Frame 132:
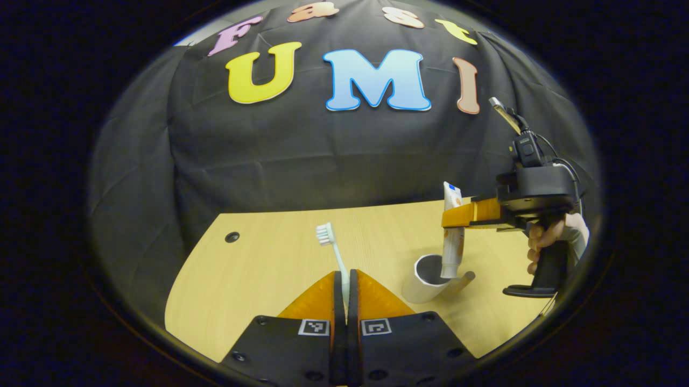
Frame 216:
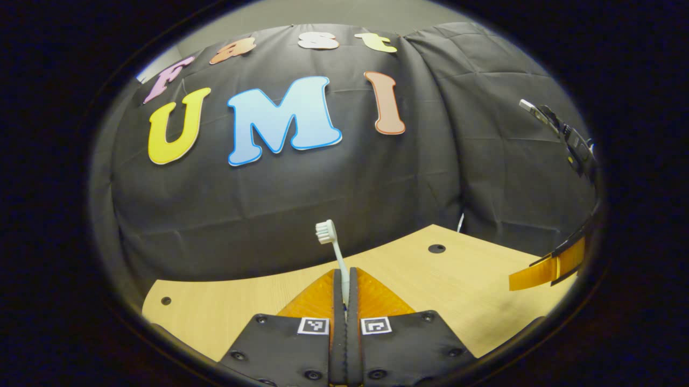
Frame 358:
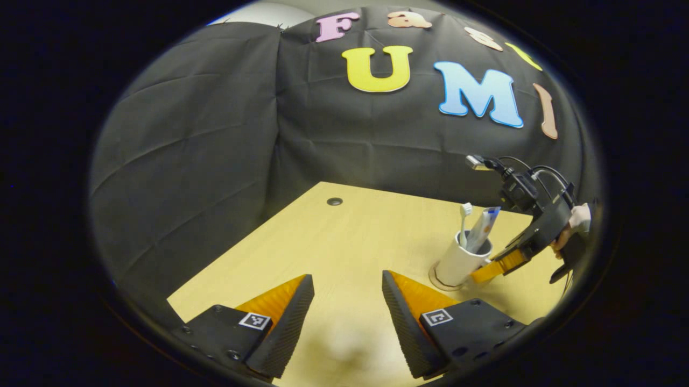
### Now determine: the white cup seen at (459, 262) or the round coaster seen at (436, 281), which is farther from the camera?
the round coaster

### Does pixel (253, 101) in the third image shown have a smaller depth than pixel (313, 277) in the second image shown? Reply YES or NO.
NO

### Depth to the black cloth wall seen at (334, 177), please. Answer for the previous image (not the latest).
60.4 centimeters

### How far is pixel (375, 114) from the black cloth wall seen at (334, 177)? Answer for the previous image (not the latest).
36.1 centimeters

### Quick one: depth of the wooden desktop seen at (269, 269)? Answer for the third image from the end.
39.0 centimeters

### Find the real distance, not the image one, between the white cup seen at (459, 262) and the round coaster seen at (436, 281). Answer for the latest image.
8.8 centimeters

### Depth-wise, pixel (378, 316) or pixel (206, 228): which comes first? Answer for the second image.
pixel (378, 316)

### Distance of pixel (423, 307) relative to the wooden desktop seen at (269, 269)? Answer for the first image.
38.8 centimeters

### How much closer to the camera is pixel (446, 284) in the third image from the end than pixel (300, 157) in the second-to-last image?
31.9 centimeters

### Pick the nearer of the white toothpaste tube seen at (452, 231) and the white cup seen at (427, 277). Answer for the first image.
the white toothpaste tube

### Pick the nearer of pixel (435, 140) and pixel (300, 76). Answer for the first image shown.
pixel (300, 76)

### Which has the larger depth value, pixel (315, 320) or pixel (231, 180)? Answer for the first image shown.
pixel (231, 180)

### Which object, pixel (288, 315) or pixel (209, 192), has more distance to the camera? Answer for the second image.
pixel (209, 192)

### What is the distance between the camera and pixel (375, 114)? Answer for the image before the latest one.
63.5 centimeters

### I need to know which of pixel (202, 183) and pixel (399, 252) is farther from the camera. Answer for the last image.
pixel (202, 183)

